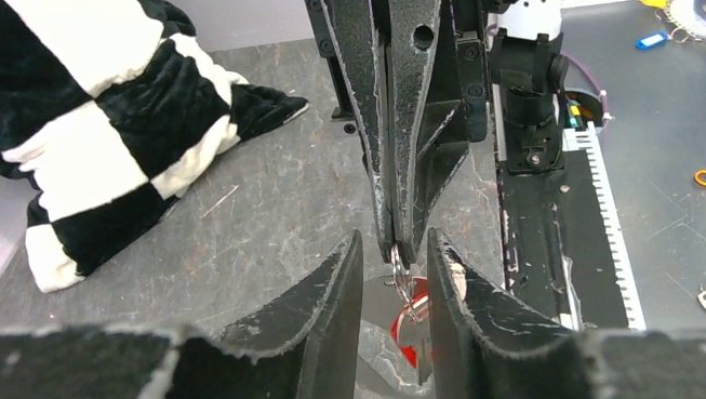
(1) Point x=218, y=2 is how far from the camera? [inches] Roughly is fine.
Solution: 35
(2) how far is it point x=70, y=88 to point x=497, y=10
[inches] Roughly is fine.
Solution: 21
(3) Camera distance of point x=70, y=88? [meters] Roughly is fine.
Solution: 0.60
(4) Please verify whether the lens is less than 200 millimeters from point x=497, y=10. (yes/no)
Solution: no
